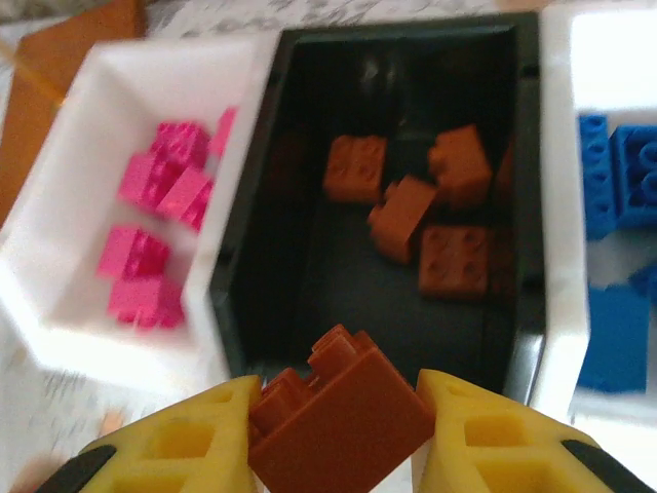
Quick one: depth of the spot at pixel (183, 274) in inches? 9.9 inches
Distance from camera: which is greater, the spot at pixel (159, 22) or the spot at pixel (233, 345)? the spot at pixel (159, 22)
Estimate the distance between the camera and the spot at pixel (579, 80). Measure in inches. 7.4 inches
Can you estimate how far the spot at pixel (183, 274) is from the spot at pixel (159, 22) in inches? 10.0 inches
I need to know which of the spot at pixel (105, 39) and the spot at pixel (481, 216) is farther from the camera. the spot at pixel (105, 39)
